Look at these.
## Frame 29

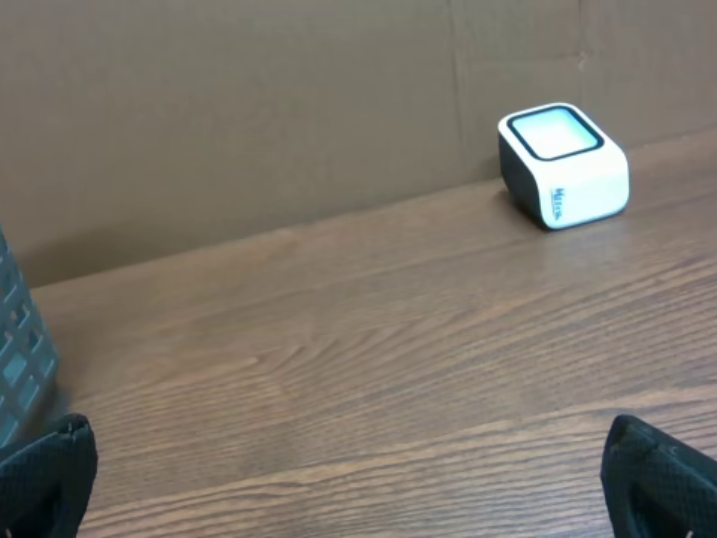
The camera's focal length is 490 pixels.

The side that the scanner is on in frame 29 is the right.
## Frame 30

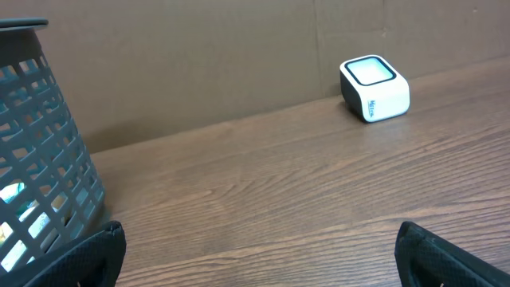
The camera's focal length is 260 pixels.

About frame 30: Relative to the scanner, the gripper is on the left.
